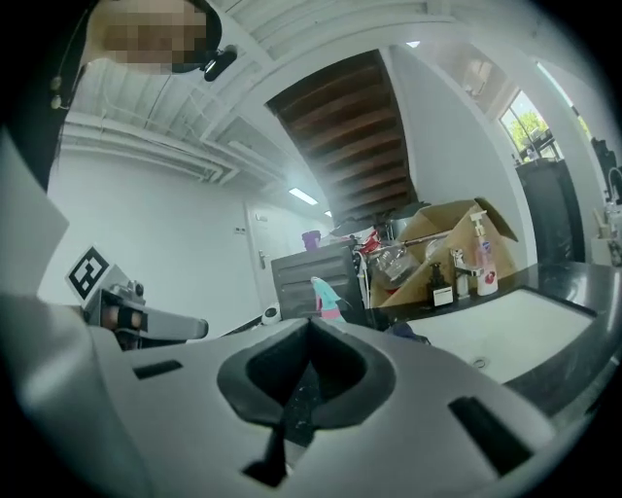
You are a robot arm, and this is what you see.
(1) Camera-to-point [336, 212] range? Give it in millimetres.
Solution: Estimated at 2309 millimetres.
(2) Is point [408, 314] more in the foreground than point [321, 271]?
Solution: yes
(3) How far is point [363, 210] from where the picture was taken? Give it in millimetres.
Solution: That's 2260 millimetres.
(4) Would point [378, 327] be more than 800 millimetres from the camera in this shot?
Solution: no
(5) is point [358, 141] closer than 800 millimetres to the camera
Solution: no
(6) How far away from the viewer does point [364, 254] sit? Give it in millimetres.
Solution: It's roughly 702 millimetres from the lens.
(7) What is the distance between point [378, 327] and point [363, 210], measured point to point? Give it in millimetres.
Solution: I'd say 2156 millimetres.
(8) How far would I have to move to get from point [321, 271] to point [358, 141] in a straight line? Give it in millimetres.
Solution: I get 1657 millimetres.
